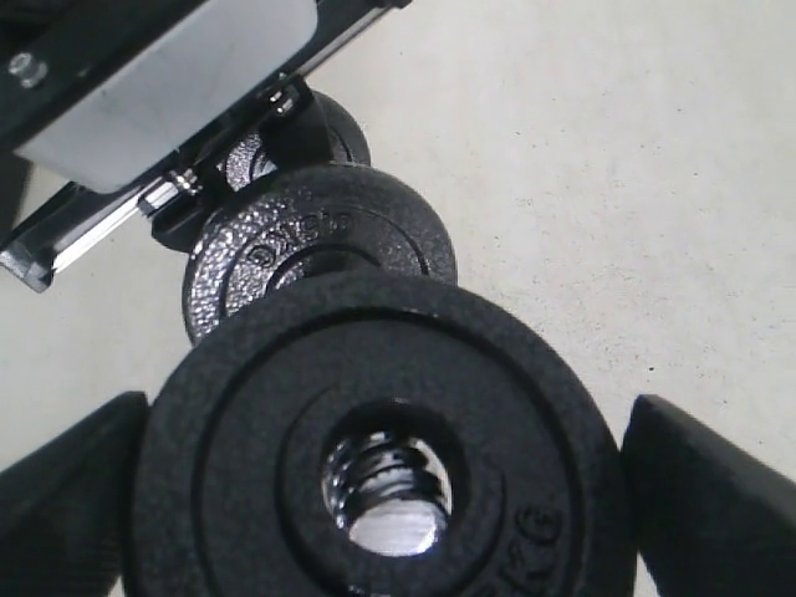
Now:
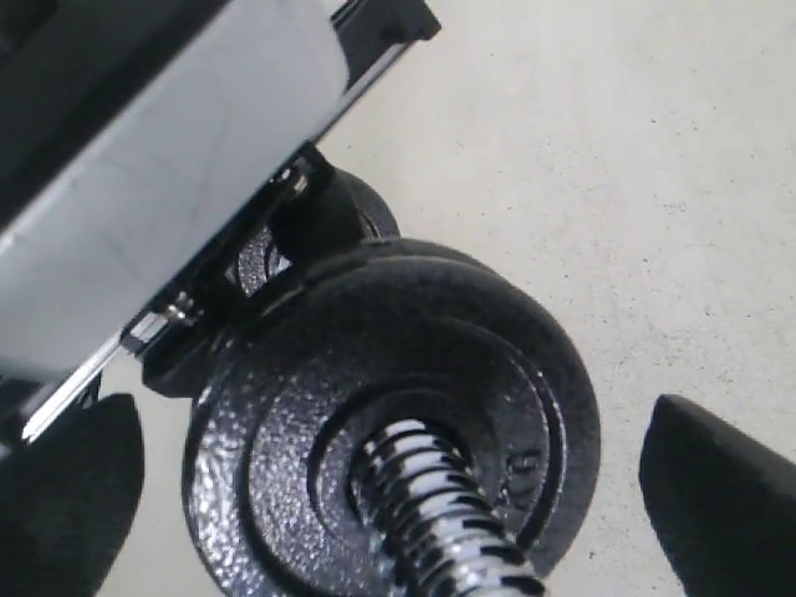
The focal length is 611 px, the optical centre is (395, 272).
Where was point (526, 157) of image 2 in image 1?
[418, 144]
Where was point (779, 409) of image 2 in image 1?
[571, 353]
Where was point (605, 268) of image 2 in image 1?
[466, 239]
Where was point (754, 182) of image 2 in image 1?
[581, 190]
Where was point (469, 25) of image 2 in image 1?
[384, 24]
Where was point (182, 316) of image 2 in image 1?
[187, 187]
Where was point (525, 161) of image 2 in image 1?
[416, 147]
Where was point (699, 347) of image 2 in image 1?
[525, 305]
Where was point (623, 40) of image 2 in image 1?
[505, 64]
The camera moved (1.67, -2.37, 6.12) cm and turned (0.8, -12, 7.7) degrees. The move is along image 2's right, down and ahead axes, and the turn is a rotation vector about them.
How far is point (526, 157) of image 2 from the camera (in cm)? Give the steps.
In image 1: (418, 144)
Lens distortion: small
Without the rotation = (418, 144) rotated by (-0.8, 12, -7.7) degrees = (531, 139)
Parallax in y = 139 - 157 = -18 px
Pixels from centre = 139 - 272 = -133 px
Depth = (focal length * move down - pixels from centre * move ahead) / parallax = (611 * (-2.37) - (-133) * 6.12) / (-18) = (-1448.07 - (-813.96)) / (-18) = -634.11 / (-18) = 35.2 cm
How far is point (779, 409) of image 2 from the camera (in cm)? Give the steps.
In image 1: (571, 353)
Lens distortion: small
Without the rotation = (571, 353) rotated by (-0.8, 12, -7.7) degrees = (732, 334)
Parallax in y = 334 - 409 = -75 px
Pixels from centre = 334 - 272 = 62 px
Depth = (focal length * move down - pixels from centre * move ahead) / parallax = (611 * (-2.37) - 62 * 6.12) / (-75) = (-1448.07 - 379.44) / (-75) = -1827.51 / (-75) = 24.4 cm
